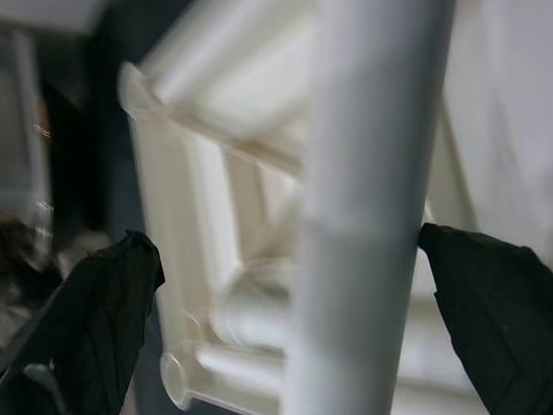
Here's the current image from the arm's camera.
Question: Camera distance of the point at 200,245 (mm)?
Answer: 398 mm.

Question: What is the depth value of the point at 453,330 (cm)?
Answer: 9 cm.

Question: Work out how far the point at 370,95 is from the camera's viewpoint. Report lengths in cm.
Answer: 9 cm.

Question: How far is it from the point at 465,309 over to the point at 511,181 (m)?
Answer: 0.14 m.

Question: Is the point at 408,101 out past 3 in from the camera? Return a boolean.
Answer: True

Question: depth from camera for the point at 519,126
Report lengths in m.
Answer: 0.19 m.

